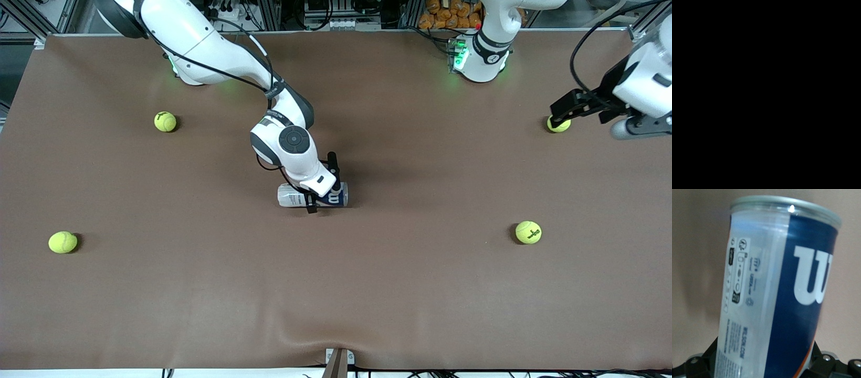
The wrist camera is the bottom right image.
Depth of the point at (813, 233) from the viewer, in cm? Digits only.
7.9

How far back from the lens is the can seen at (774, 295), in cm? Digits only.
8.1

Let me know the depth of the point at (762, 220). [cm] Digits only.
7.8

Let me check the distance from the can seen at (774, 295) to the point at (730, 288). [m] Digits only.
0.026

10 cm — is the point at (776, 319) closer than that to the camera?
Yes

